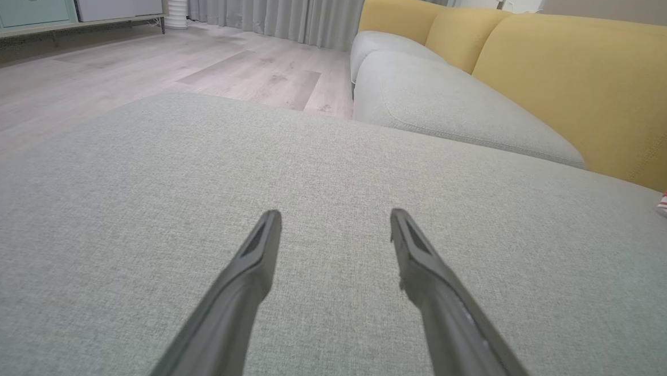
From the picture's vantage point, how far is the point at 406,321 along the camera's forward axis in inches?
7.14

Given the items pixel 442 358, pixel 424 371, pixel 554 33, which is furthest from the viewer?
pixel 554 33

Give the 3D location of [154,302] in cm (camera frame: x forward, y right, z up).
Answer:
(16.5, -10.9, -7.0)

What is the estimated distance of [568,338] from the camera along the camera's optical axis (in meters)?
0.19

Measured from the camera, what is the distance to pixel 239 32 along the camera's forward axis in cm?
325.4

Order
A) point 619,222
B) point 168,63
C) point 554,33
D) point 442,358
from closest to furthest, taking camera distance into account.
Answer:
point 442,358
point 619,222
point 554,33
point 168,63

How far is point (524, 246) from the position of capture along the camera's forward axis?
0.25 meters

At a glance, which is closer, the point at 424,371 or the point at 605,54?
the point at 424,371

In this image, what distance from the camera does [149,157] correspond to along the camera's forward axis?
276mm

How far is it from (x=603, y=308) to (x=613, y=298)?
2.0 cm

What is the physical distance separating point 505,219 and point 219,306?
29.6 cm

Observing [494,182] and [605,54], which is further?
[605,54]

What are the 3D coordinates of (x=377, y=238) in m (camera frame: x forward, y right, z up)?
(0.232, 0.037, -0.043)

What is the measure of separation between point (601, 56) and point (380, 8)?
2188mm

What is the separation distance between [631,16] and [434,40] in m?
1.44

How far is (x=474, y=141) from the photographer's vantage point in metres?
0.65

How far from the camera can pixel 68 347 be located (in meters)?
0.14

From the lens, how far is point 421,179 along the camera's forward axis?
0.32 m

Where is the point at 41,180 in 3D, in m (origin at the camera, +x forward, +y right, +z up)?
(0.232, -0.256, 0.007)

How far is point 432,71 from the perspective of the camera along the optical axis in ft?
3.56

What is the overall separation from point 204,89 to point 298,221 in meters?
1.56

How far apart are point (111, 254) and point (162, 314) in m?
0.06

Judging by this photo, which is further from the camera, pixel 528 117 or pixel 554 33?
pixel 554 33
